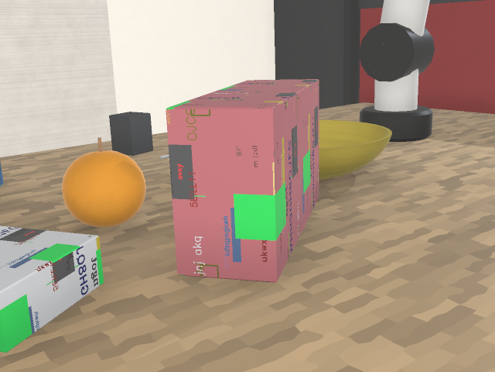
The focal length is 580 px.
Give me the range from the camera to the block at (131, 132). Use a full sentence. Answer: The scene depth at the block at (131, 132) is 67.0 centimetres.
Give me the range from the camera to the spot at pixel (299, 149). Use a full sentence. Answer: The scene depth at the spot at pixel (299, 149) is 38.0 centimetres.
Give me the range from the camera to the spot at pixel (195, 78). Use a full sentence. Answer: The scene depth at the spot at pixel (195, 78) is 399.6 centimetres.
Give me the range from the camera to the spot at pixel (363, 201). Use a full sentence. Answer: The scene depth at the spot at pixel (363, 201) is 46.8 centimetres.
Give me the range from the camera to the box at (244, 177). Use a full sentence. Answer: The scene depth at the box at (244, 177) is 30.9 centimetres.
